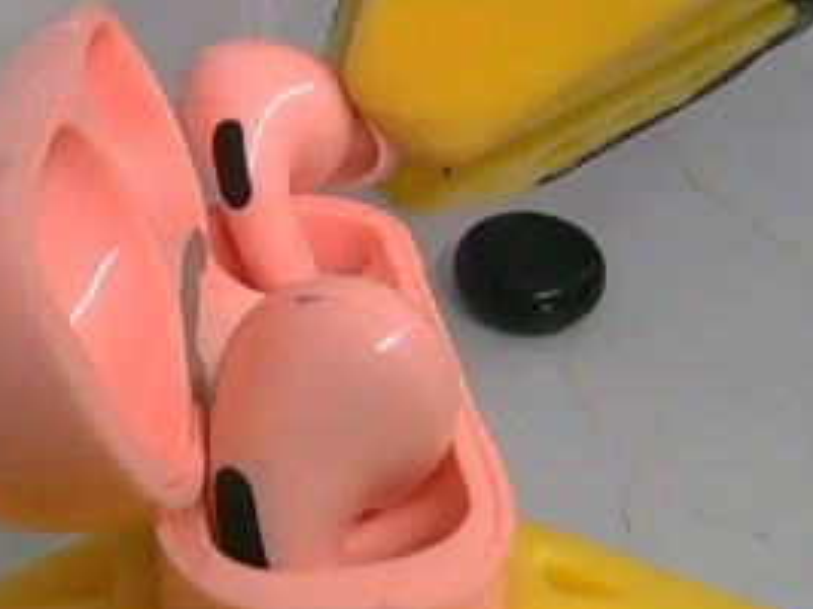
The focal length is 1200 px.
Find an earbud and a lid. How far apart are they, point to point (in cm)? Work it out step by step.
Earbud: at (336, 403), depth ~ 7.1 cm
Lid: at (31, 357), depth ~ 6.2 cm
Gap across the image ~ 1.7 cm
Depth gap = 7.1 - 6.2 = 0.9 cm
Distance = sqrt(gap across the image**2 + depth gap**2) = sqrt(1.7**2 + 0.9**2) = 1.9 cm
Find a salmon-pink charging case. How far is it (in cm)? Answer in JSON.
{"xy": [59, 302], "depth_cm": 6.5}
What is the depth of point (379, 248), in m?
0.096
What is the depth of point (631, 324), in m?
0.387
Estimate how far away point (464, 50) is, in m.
0.108
